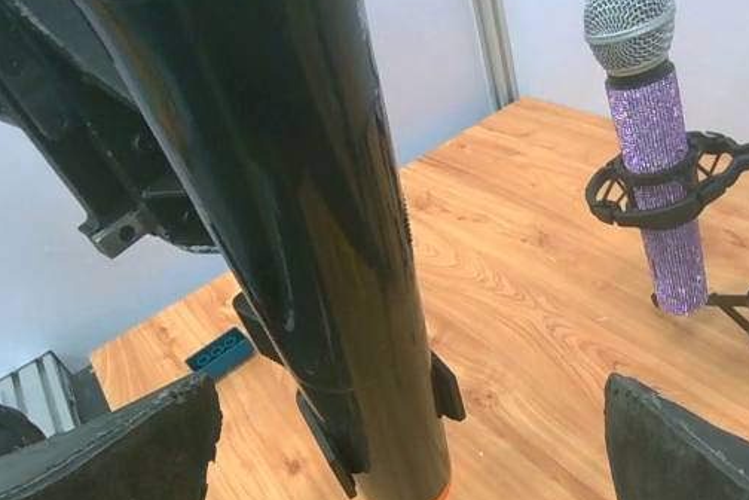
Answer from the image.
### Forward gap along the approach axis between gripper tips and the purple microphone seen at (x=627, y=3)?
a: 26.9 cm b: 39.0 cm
a

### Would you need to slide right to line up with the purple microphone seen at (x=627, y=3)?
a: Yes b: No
a

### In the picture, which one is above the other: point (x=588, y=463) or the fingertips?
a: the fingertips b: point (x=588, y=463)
a

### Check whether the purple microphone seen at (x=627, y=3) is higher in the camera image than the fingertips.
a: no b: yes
b

